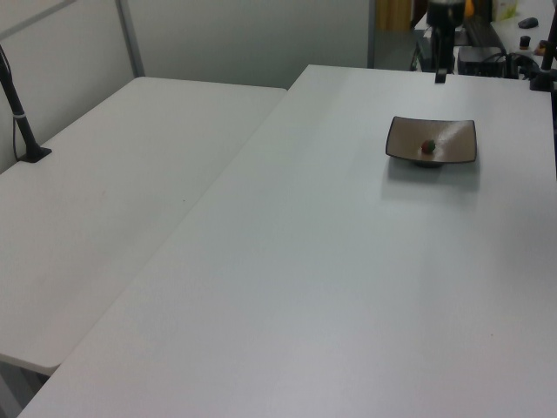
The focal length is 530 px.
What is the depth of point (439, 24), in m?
1.103
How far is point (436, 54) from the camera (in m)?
1.140
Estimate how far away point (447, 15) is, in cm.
111.1
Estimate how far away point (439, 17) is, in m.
1.095
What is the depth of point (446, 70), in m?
1.119
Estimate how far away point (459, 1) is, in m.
1.066
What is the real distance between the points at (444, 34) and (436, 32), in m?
0.017
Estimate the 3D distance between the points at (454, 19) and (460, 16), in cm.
1.6
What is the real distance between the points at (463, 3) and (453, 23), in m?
0.042
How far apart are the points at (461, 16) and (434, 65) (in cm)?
14.9
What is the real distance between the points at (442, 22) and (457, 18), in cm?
3.0
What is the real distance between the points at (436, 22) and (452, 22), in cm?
3.3
